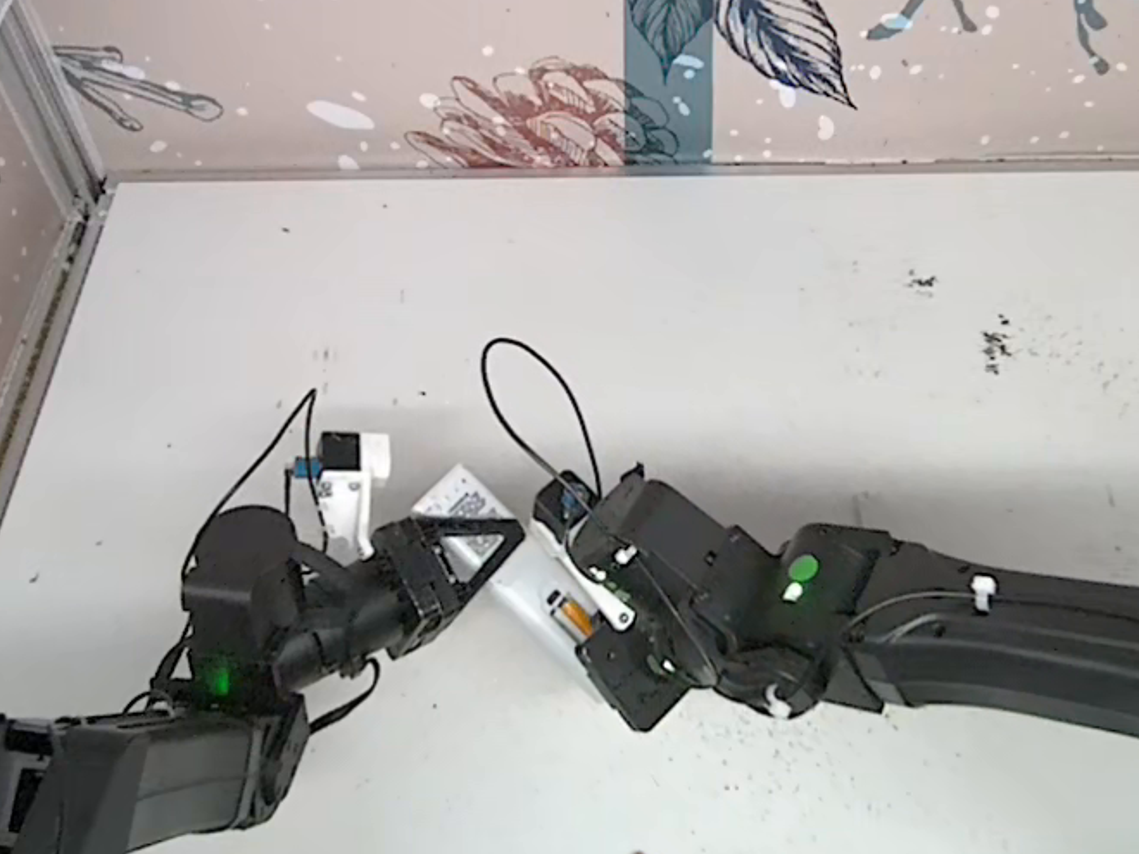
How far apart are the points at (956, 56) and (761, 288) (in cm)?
30.1
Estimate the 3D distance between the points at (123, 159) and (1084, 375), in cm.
95.6
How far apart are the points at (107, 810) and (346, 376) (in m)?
0.64
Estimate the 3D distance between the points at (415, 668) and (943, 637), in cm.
48.7
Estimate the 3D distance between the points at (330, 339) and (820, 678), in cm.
65.2
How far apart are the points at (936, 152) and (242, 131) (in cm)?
70.2
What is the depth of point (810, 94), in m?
1.25
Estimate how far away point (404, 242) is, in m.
1.22
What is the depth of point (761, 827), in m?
0.85
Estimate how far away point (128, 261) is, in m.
1.21
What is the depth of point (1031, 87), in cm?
122.4
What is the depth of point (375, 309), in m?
1.17
